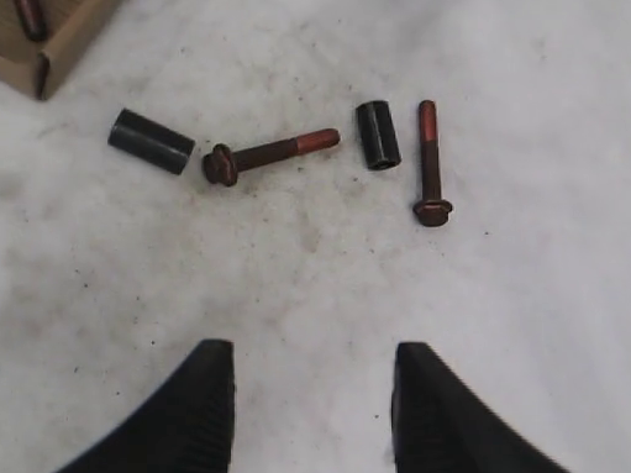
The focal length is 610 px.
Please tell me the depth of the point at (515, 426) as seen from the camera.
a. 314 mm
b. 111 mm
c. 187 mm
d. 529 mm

a

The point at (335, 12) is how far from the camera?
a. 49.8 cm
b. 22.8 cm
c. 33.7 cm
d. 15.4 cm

c

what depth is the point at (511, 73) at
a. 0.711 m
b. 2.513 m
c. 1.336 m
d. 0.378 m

d

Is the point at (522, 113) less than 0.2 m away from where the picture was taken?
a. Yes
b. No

b

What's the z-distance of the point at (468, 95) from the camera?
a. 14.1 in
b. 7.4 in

a

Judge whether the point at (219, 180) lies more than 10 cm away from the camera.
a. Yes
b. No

a

